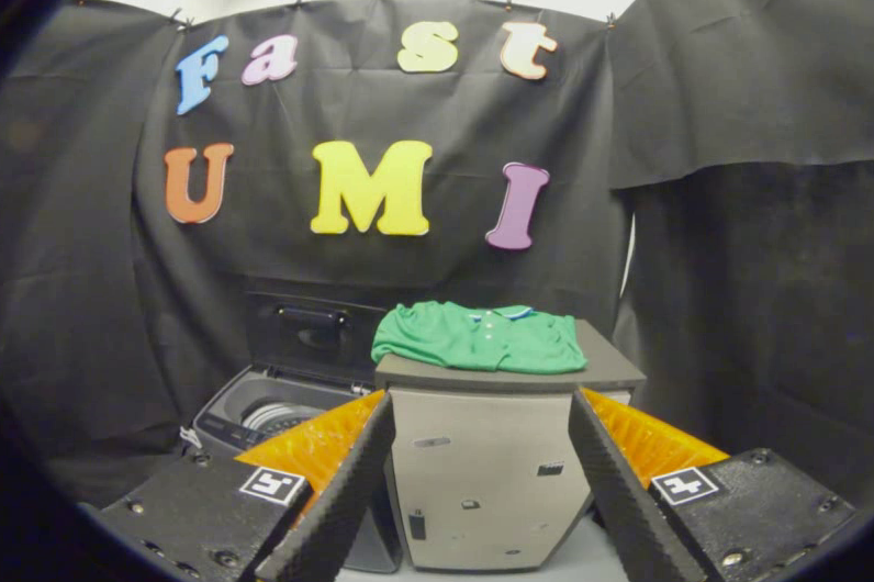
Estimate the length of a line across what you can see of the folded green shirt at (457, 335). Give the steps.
Real span ≈ 32.5 cm
Edges: (376, 330), (578, 343)
Apparent span = √((578 - 376)² + (343 - 330)²) = 202 px
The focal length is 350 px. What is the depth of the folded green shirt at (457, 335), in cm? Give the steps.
Distance = focal length × real span / apparent span = 350 × 32.5 / 202 = 56.3 cm
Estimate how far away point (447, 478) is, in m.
0.49
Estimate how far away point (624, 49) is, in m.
0.88
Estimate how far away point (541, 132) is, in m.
1.01
